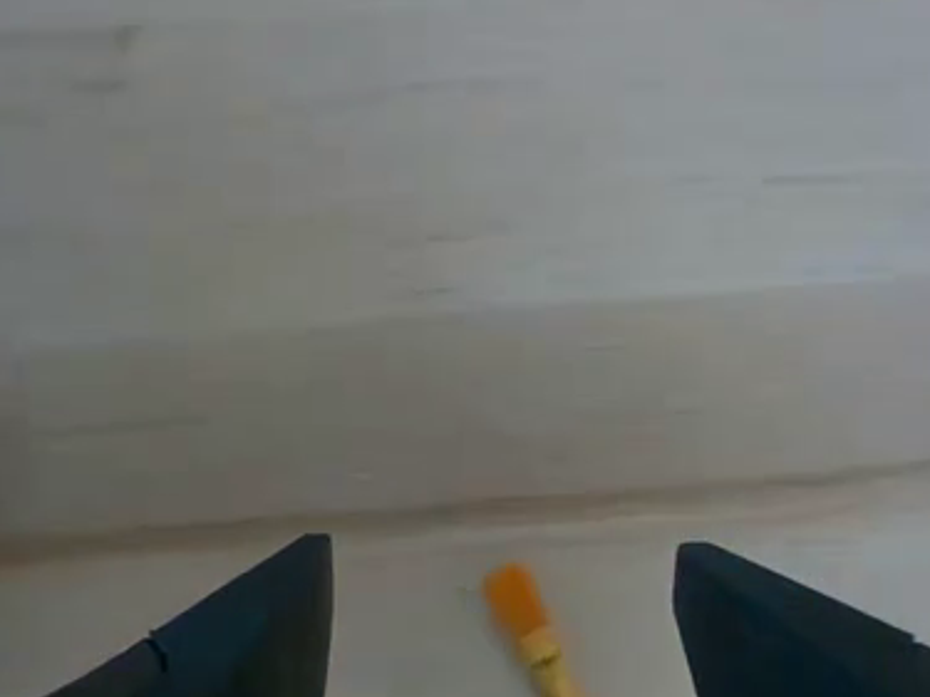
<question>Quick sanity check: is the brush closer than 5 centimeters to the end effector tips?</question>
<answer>yep</answer>
